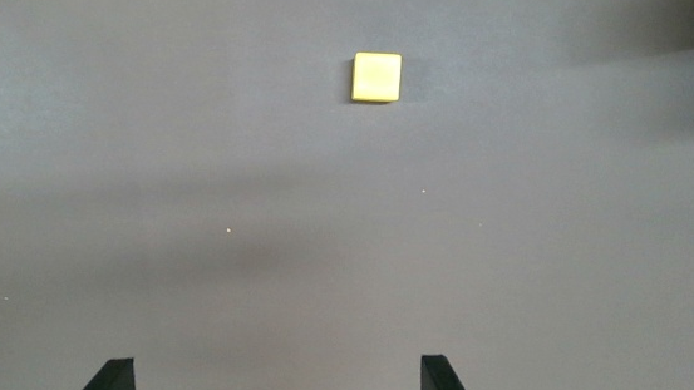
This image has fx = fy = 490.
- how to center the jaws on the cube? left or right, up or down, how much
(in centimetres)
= right 9 / up 14
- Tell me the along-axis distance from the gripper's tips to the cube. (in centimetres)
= 38
